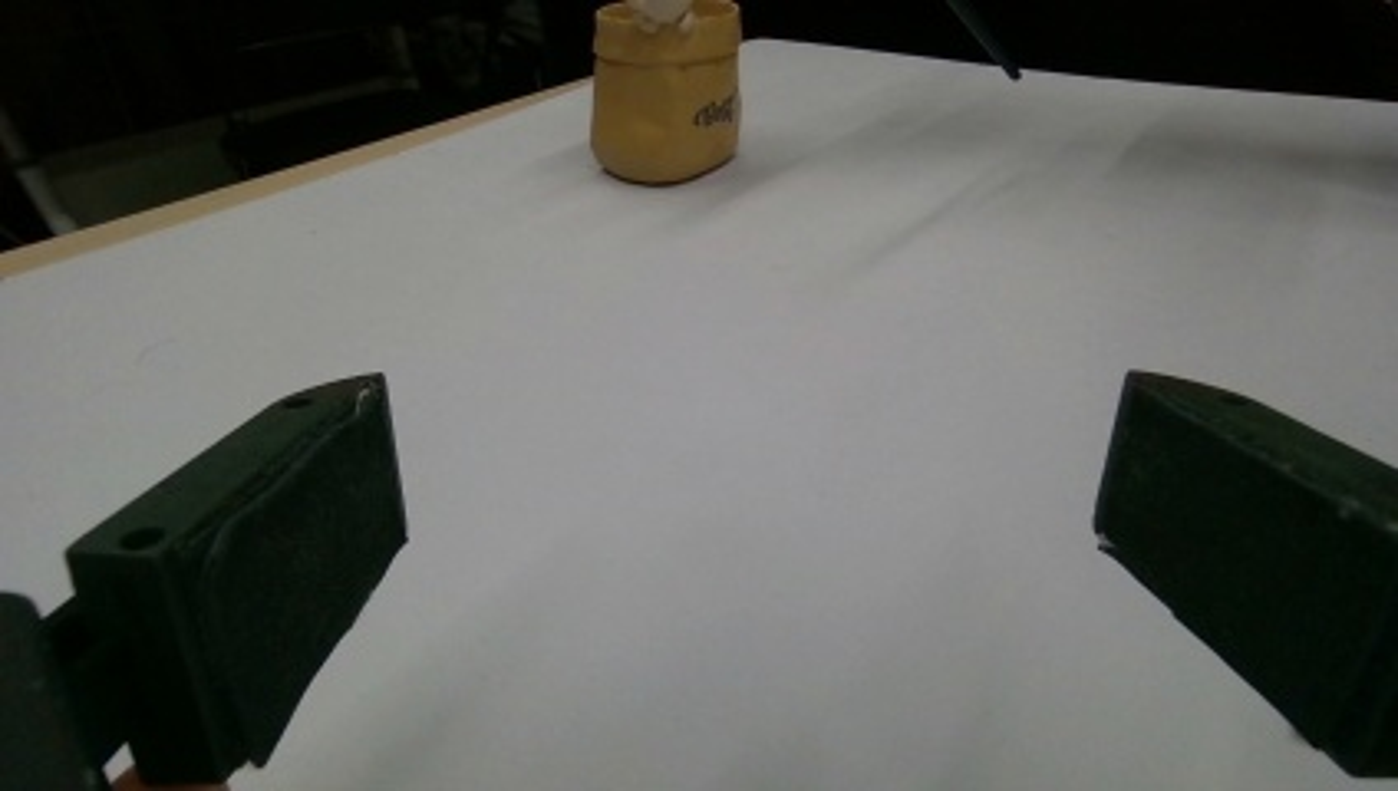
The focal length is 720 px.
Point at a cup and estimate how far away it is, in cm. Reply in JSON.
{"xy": [664, 107], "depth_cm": 35.6}
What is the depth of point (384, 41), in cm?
138.3
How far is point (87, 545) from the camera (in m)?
0.059
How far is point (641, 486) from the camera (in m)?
0.203
